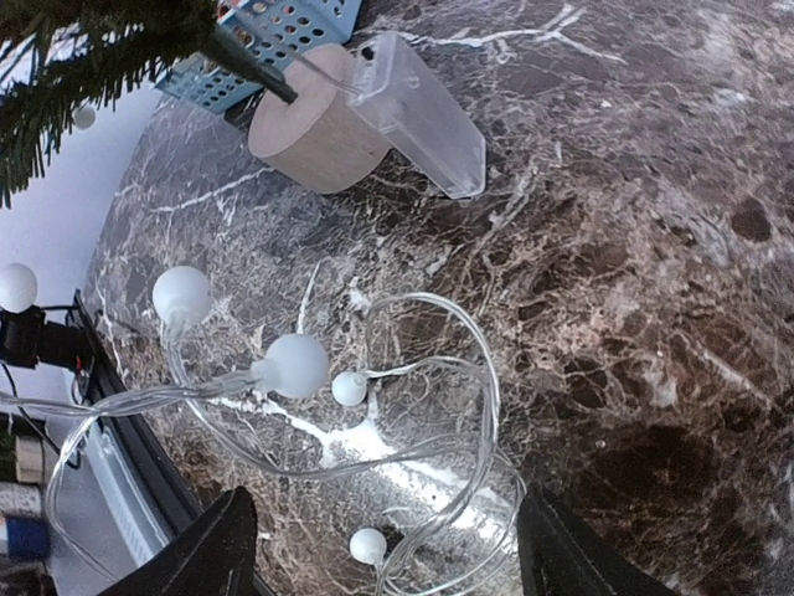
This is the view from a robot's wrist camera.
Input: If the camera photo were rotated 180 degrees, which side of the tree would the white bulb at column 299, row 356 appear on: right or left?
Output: Left.
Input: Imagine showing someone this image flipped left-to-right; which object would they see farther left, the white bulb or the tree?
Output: The white bulb.
